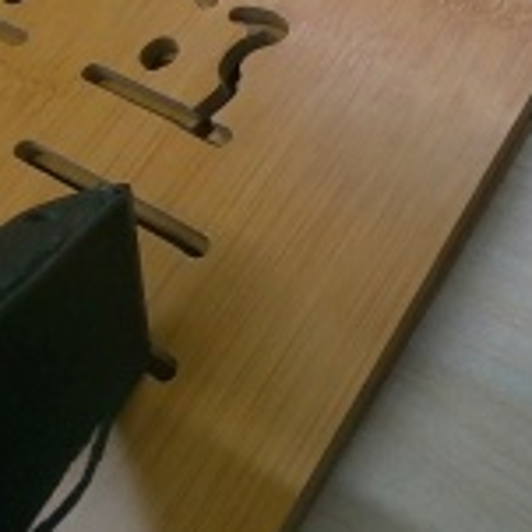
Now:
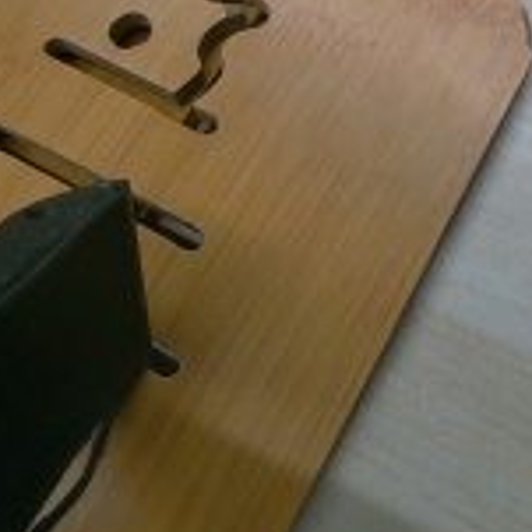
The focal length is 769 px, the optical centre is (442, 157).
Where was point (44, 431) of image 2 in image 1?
on the gripper
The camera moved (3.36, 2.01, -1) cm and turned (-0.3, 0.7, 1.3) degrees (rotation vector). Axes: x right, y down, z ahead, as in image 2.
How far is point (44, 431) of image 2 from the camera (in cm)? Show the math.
Same point in image 1: it moves with the camera, so can't triangulate
Depth ≈ 6.4 cm
